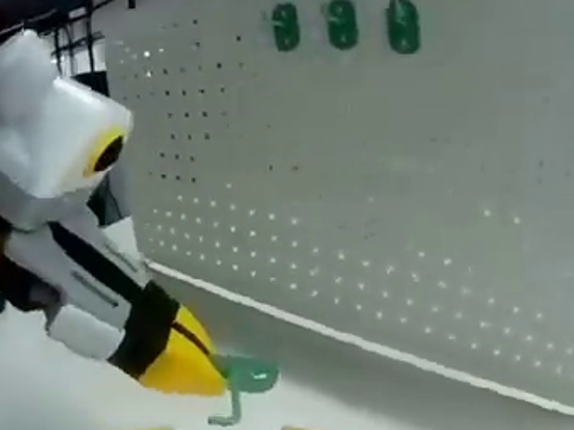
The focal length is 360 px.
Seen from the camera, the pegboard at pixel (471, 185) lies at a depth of 10 in.
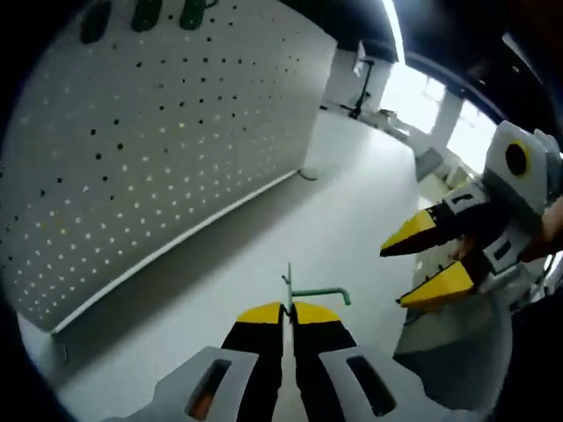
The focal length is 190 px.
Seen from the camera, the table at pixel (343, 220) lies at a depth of 15 in.
